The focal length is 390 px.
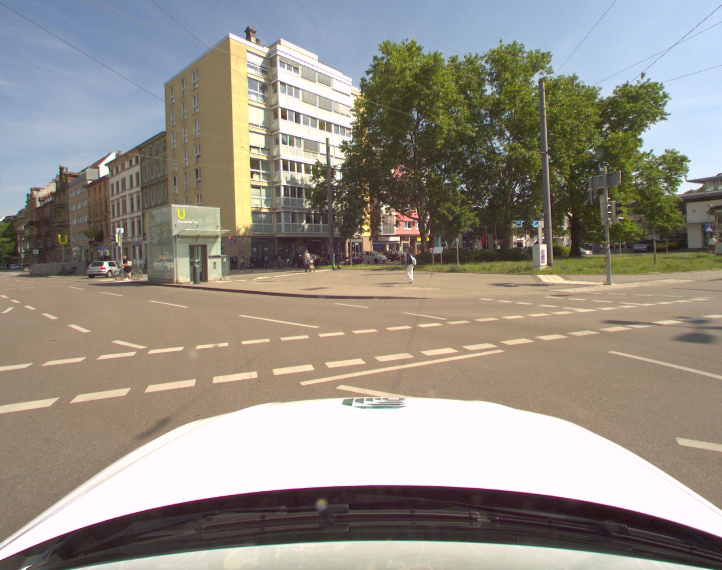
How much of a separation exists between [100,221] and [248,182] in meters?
43.7

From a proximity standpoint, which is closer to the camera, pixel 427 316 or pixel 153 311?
pixel 427 316

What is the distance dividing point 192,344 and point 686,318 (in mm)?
9184

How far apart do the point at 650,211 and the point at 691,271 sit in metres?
5.49

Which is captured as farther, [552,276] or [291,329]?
[552,276]

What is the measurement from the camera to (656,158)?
34605 mm

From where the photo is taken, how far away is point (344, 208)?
109ft

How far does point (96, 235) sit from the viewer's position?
214ft

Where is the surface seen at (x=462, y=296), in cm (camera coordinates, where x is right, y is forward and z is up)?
(330, 1261, -35)

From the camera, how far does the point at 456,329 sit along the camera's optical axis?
712 centimetres

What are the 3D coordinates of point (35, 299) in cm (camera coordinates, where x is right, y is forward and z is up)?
(-1251, 1519, -50)

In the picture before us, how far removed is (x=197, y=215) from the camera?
21616mm

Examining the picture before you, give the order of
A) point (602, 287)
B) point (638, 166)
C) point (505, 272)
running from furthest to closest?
point (638, 166) → point (505, 272) → point (602, 287)

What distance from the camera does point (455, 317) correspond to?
844 centimetres

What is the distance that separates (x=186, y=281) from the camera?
21654 millimetres

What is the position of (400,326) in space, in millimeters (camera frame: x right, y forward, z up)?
(784, 7666, -779)

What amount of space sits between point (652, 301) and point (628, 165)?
27987mm

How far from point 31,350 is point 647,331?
33.9 feet

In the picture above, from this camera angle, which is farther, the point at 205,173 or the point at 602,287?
the point at 205,173

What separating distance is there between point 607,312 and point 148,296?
50.7 feet

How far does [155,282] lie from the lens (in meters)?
22.1

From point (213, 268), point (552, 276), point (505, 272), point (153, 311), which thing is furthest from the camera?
point (213, 268)

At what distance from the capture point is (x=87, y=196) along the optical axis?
7054cm
